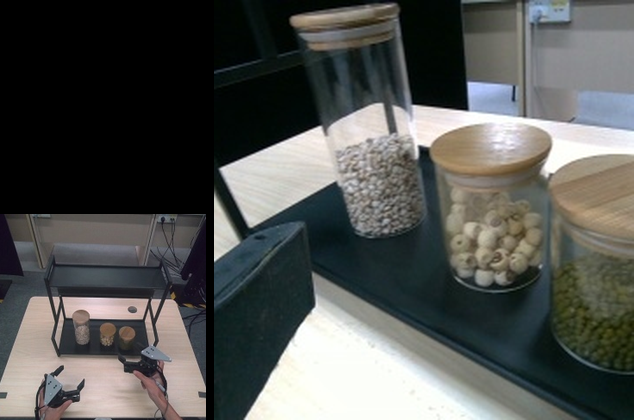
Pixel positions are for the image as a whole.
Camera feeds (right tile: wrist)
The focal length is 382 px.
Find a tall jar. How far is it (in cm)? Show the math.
Location: (370, 123)
Edges: (322, 128), (412, 115)
Span in the image = sqrt((412 - 322)^2 + (128 - 115)^2) = 91 px
Physical span: about 7.0 cm
Depth = focal length * physical span / span in the image = 382 * 7.0 / 91 = 29.4 cm
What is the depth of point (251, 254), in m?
0.076
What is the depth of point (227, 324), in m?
0.063
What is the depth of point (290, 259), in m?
0.084
